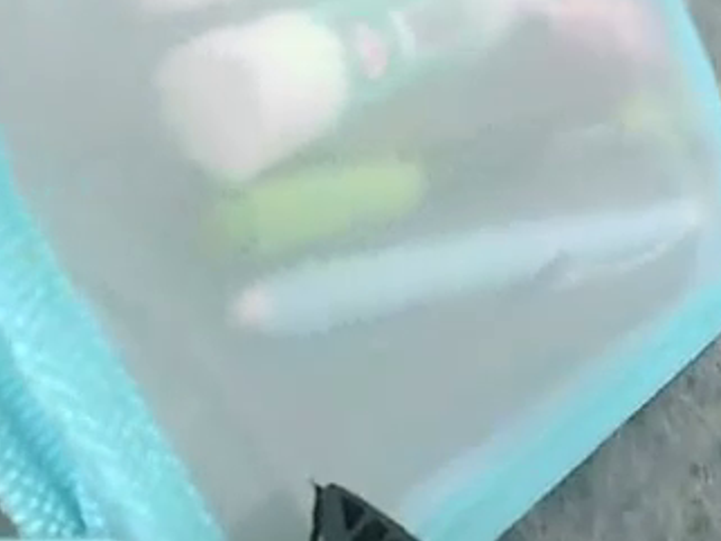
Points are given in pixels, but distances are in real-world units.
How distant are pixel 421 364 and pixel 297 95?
5.7 centimetres

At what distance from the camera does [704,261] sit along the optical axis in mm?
236

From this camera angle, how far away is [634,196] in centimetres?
23.3

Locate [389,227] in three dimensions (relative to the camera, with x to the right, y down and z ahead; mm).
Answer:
(6, -8, 203)

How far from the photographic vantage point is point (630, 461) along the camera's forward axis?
0.226 meters

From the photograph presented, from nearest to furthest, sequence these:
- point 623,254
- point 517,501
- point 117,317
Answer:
1. point 117,317
2. point 517,501
3. point 623,254

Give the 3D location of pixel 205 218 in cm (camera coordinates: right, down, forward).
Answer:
(-2.8, -0.9, 18.3)

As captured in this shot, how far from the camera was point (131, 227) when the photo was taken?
174 millimetres

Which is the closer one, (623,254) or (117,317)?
(117,317)

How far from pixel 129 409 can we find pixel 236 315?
6.7cm

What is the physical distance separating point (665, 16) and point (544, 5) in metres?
0.039

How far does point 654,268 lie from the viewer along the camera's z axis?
0.229 m

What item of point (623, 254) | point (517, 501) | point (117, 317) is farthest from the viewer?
point (623, 254)

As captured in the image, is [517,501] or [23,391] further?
[517,501]

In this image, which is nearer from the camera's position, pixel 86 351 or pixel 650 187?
pixel 86 351

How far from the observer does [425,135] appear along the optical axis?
0.212m

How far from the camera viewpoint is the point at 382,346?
7.66 inches

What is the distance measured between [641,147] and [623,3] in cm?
3.7

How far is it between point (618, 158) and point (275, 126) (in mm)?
84

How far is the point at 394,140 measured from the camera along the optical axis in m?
0.209

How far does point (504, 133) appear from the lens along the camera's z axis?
222mm

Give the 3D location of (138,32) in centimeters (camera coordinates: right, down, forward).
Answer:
(-3.9, -4.2, 18.3)

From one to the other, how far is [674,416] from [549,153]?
6.7cm
